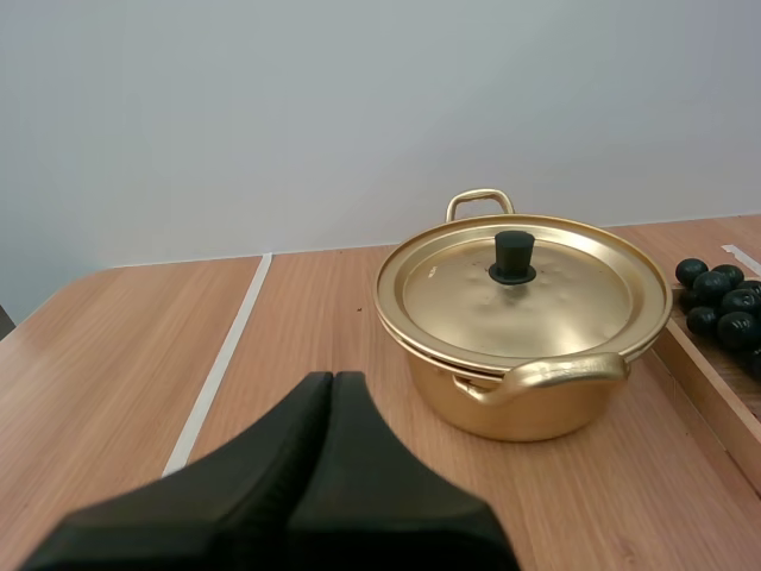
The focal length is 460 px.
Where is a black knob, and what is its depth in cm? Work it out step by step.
Position in the image: (514, 255)
Edge pixels: (512, 231), (512, 284)
Span in pixels = 284 - 231 = 53 px
Physical span ≈ 3.1 cm
Depth = focal length * physical span / span in pixels = 460 * 3.1 / 53 = 26.9 cm
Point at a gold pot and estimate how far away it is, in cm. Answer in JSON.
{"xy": [523, 345], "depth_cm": 23.5}
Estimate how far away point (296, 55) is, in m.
0.399
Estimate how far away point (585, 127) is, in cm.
43.3
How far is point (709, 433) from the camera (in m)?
0.260
